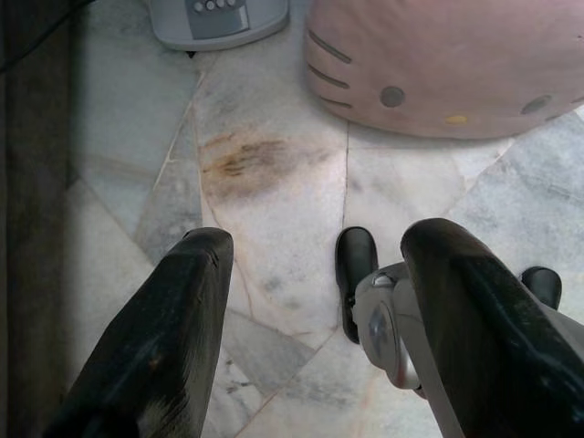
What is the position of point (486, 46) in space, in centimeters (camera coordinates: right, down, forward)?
(20.6, -18.6, 39.4)

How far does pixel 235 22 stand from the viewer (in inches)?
23.41

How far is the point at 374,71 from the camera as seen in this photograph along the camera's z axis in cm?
45.4

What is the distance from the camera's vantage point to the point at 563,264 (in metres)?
0.61

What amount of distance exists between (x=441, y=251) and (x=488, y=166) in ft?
2.01

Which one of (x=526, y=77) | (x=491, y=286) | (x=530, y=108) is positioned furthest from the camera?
(x=530, y=108)

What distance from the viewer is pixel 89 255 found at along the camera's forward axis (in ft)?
2.14

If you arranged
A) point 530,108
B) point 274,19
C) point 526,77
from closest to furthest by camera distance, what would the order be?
point 526,77
point 530,108
point 274,19

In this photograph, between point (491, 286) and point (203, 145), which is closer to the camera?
point (491, 286)

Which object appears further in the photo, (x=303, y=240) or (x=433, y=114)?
(x=303, y=240)

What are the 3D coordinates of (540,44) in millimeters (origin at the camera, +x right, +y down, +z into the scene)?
(260, -186, 388)

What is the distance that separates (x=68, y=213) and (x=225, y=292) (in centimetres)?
67.8

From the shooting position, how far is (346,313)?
0.60 m

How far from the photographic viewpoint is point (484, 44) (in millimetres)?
392

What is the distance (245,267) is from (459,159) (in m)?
0.40

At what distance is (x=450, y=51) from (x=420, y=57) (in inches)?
1.24

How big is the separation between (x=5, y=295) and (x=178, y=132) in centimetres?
34.7

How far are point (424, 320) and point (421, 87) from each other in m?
0.43

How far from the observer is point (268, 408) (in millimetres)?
633

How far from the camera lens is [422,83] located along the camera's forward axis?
44.8 cm

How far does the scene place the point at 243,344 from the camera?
63.5 centimetres

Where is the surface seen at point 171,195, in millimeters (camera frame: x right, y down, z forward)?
(-214, -41, 642)

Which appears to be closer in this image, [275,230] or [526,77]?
[526,77]
